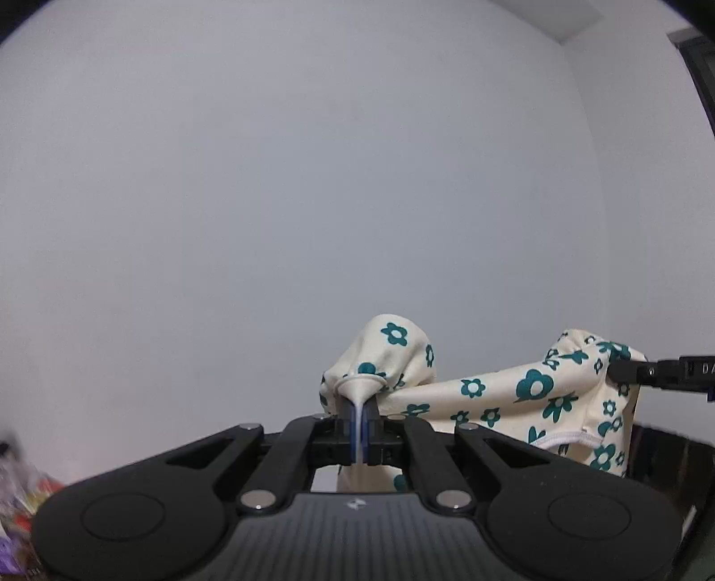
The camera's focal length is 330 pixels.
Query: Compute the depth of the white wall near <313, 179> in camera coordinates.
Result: ~634 mm
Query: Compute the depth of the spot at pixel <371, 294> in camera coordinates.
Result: ~699 mm
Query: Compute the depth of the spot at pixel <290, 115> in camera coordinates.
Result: ~599 mm
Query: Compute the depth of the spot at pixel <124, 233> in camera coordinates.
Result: ~522 mm
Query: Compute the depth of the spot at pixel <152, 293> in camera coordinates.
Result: ~556 mm
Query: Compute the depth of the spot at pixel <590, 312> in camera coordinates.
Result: ~968 mm
